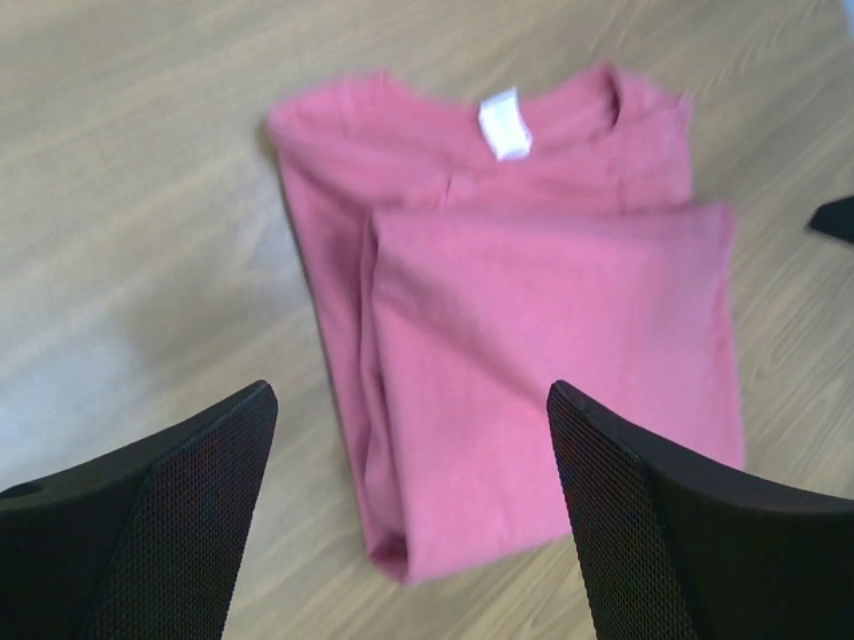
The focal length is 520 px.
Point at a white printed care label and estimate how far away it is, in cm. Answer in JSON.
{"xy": [502, 126], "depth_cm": 29.6}
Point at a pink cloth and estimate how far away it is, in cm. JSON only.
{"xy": [475, 279], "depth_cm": 24.7}
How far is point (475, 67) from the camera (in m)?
0.30
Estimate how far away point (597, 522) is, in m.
0.11
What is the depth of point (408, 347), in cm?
24.8
